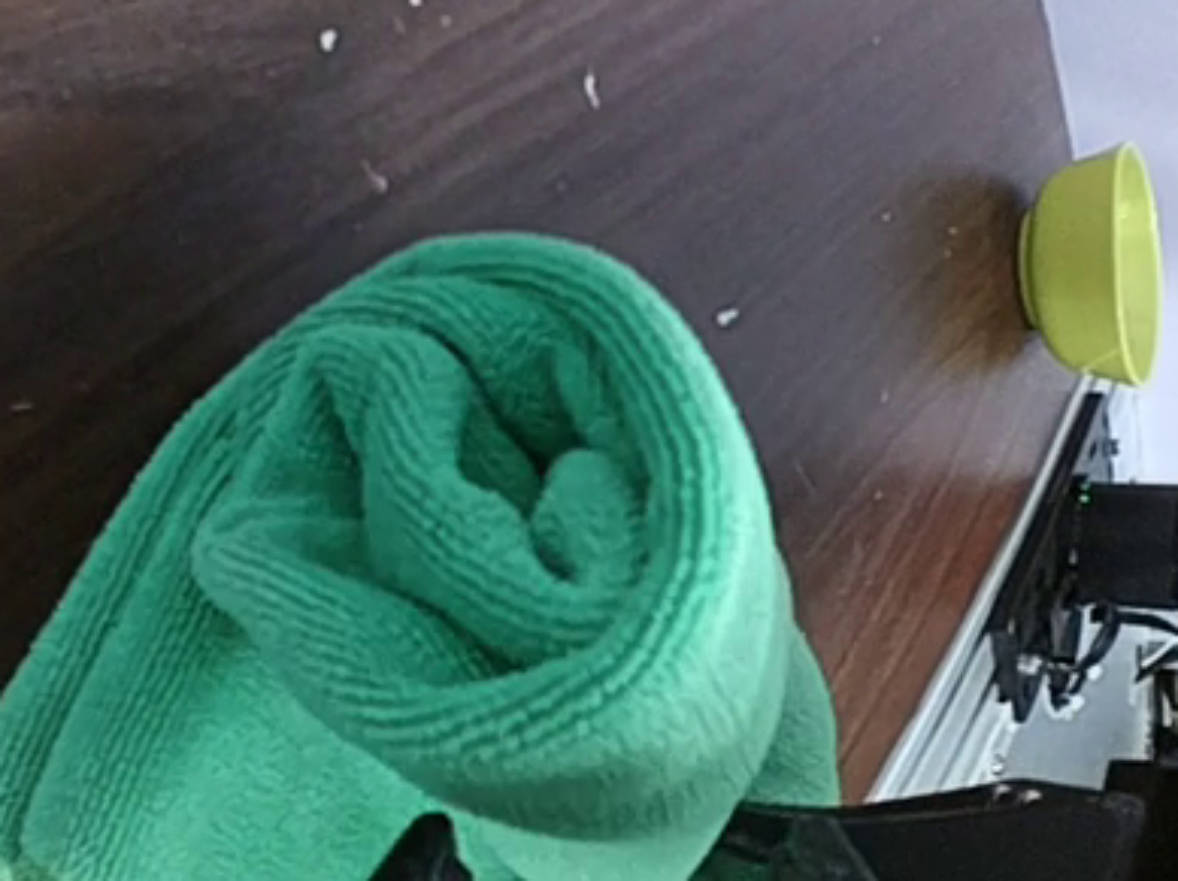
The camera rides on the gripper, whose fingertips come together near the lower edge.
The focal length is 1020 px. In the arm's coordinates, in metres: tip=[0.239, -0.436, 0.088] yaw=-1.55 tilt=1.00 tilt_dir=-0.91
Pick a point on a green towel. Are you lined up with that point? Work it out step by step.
Green towel: at (449, 561)
Going straight down, the gripper lands at: (525, 830)
Gap right in the picture ≈ -0.002 m
Gap up in the picture ≈ 0.029 m
Picture right, in the arm's axes = (cos(yaw), sin(yaw)) = (cos(-1.55), sin(-1.55)) = (0.021, -1.000)
Picture up, in the arm's axes = (-sin(yaw), cos(yaw)) = (1.000, 0.021)
Move = gap right × picture right + gap up × picture up = -0.002 × (0.021, -1.000) + 0.029 × (1.000, 0.021) = (0.029, 0.003) m
New position = tip + move = (0.239, -0.436) + (0.029, 0.003) = (0.268, -0.433) m
Distance to move = √(0.029² + 0.003²) = 0.029 m
Lined up (within 0.02 m)? 0.029 ≥ 0.02, so no
